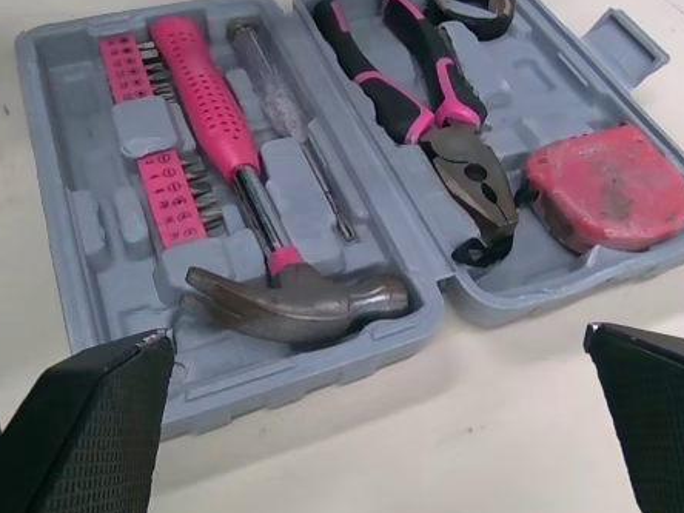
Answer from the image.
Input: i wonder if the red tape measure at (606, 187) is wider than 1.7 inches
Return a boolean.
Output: True
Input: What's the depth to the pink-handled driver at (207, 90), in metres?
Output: 0.250 metres.
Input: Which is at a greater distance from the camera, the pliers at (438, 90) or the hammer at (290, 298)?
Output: The pliers.
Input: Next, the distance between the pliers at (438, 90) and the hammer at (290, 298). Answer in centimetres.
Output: 12.9 centimetres.
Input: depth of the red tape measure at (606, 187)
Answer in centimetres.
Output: 23.3 centimetres.
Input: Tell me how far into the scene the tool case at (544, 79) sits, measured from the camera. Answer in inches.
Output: 11.1 inches.
